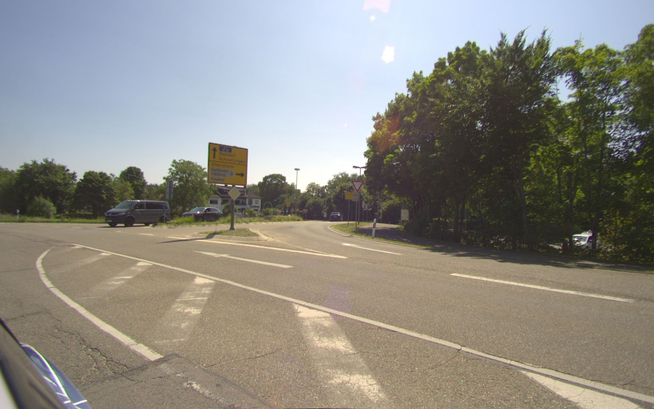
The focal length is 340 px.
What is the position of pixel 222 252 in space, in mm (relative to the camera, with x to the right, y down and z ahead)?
(-3096, 1472, 10576)

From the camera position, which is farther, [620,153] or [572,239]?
[572,239]

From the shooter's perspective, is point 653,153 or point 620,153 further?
point 620,153

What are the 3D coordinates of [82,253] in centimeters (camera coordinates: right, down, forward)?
(-754, 154, 1069)

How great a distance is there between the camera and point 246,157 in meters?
18.5

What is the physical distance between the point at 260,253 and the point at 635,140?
16.0 meters

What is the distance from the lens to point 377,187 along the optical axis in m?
32.1

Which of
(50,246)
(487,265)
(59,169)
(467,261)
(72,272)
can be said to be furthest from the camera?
(59,169)

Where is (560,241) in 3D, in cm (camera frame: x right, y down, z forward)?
(1263, 194, 1800)

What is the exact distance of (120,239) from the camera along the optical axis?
49.8 ft

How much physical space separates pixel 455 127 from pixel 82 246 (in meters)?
17.2

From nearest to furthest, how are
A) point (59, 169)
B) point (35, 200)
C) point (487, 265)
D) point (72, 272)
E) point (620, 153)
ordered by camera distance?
point (72, 272), point (487, 265), point (620, 153), point (35, 200), point (59, 169)

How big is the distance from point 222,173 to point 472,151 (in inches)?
517

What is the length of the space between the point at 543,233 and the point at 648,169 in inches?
204

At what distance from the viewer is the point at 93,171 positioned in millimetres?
66034

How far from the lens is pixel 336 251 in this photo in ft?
35.3

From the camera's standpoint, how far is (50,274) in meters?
7.40

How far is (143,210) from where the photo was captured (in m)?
25.9

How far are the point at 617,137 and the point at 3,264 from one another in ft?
69.9

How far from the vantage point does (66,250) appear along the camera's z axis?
11409mm

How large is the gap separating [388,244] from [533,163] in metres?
12.9

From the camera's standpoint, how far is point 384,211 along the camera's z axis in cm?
7612

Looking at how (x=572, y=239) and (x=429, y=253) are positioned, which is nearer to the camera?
(x=429, y=253)
